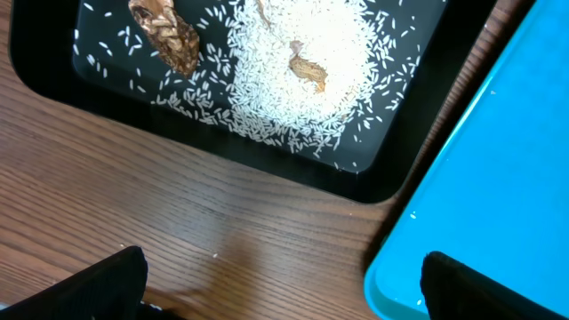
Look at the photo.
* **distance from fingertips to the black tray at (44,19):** 0.217 m
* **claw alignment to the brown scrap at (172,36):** left: 0.073 m and up: 0.063 m
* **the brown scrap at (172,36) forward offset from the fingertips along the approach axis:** 0.134 m
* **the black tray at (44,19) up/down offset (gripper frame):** up: 0.073 m
